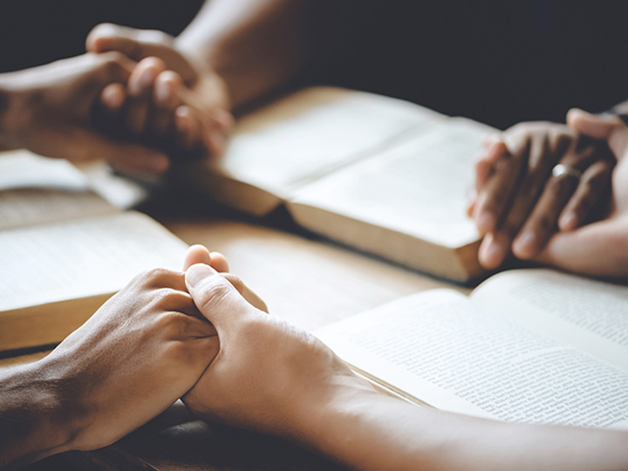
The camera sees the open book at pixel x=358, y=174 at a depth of thirty-three inches.
